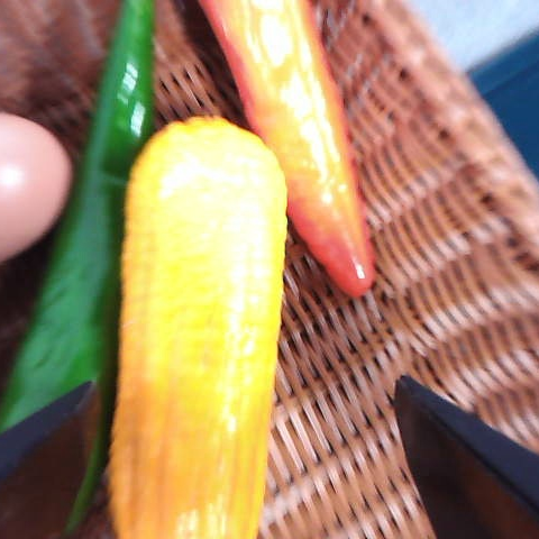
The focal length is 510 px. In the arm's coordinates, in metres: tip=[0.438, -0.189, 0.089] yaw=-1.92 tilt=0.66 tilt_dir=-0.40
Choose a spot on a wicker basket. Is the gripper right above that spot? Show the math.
Wicker basket: at (481, 308)
Where the gripper would land: (251, 394)
Offset right in the picture ≈ 0.071 m
Offset up in the picture ≈ 0.026 m
Picture right, in the arm's axes = (cos(yaw), sin(yaw)) = (cos(-1.92), sin(-1.92)) = (-0.342, -0.940)
Picture up, in the arm's axes = (-sin(yaw), cos(yaw)) = (0.940, -0.342)
Move = offset right × picture right + offset up × picture up = 0.071 × (-0.342, -0.940) + 0.026 × (0.940, -0.342) = (0.000, -0.076) m
Goal = tip + move = (0.438, -0.189) + (0.000, -0.076) = (0.438, -0.265) m
Distance to move = √(0.000² + (-0.076)²) = 0.076 m
Lined up (within 0.02 m)? 0.076 ≥ 0.02, so no
